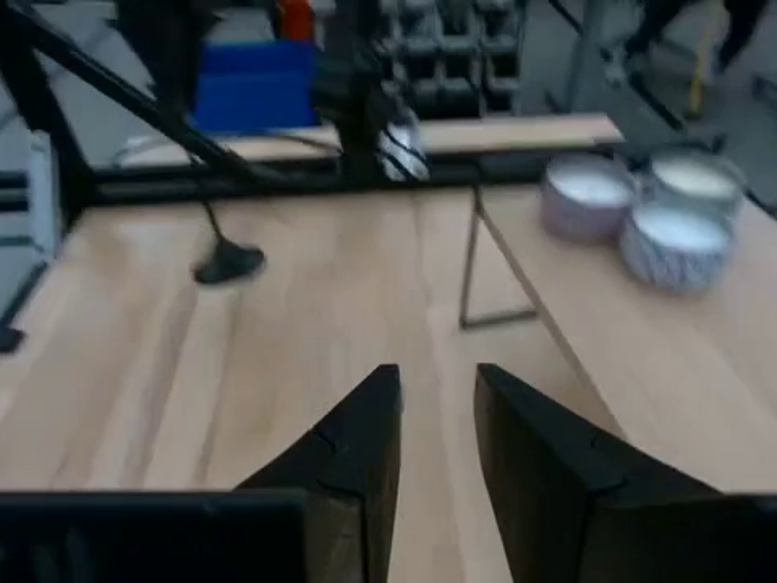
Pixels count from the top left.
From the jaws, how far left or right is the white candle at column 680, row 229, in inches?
Right: 6.7 in
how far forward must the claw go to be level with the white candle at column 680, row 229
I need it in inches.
8.4 in
